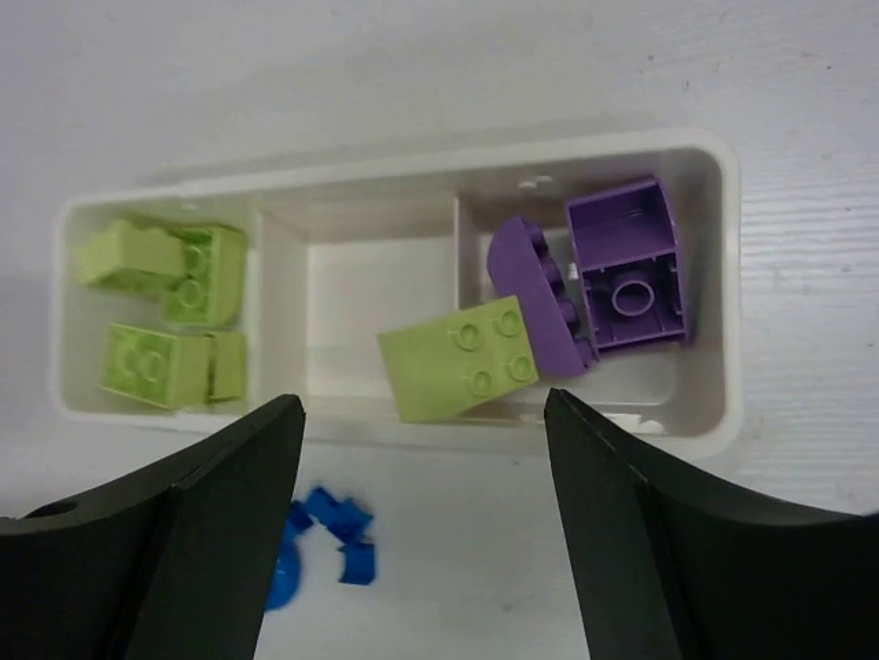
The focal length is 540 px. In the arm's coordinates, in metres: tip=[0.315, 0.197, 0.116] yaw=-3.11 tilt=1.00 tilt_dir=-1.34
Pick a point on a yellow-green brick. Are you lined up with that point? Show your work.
Yellow-green brick: at (459, 360)
Spot straight below the gripper: (456, 400)
Error right in the image: about 0.001 m
Error up in the image: about 0.013 m
Image right, in the arm's axes = (cos(yaw), sin(yaw)) = (cos(-3.11), sin(-3.11)) = (-1.000, -0.032)
Image up, in the arm's axes = (-sin(yaw), cos(yaw)) = (0.032, -1.000)
Move = error right * image right + error up * image up = 0.001 * (-1.000, -0.032) + 0.013 * (0.032, -1.000) = (-0.001, -0.013) m
Target = tip + move = (0.315, 0.197) + (-0.001, -0.013) = (0.314, 0.184) m
Length of the move = sqrt((-0.001)^2 + (-0.013)^2) = 0.013 m
Lined up (within 0.02 m)? 0.013 < 0.02, so yes
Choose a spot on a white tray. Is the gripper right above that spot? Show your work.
White tray: at (364, 248)
Spot straight below the gripper: (456, 400)
Error right in the image: about -0.059 m
Error up in the image: about 0.069 m
Image right, in the arm's axes = (cos(yaw), sin(yaw)) = (cos(-3.11), sin(-3.11)) = (-1.000, -0.032)
Image up, in the arm's axes = (-sin(yaw), cos(yaw)) = (0.032, -1.000)
Move = error right * image right + error up * image up = -0.059 * (-1.000, -0.032) + 0.069 * (0.032, -1.000) = (0.061, -0.067) m
Target = tip + move = (0.315, 0.197) + (0.061, -0.067) = (0.376, 0.130) m
Length of the move = sqrt(0.061^2 + (-0.067)^2) = 0.091 m
Lined up (within 0.02 m)? 0.091 >= 0.02, so no
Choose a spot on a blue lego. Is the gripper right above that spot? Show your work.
Blue lego: at (359, 571)
Spot straight below the gripper: (456, 400)
Error right in the image: about -0.067 m
Error up in the image: about -0.080 m
Image right, in the arm's axes = (cos(yaw), sin(yaw)) = (cos(-3.11), sin(-3.11)) = (-1.000, -0.032)
Image up, in the arm's axes = (-sin(yaw), cos(yaw)) = (0.032, -1.000)
Move = error right * image right + error up * image up = -0.067 * (-1.000, -0.032) + (-0.080) * (0.032, -1.000) = (0.064, 0.082) m
Target = tip + move = (0.315, 0.197) + (0.064, 0.082) = (0.379, 0.279) m
Length of the move = sqrt(0.064^2 + 0.082^2) = 0.104 m
Lined up (within 0.02 m)? 0.104 >= 0.02, so no
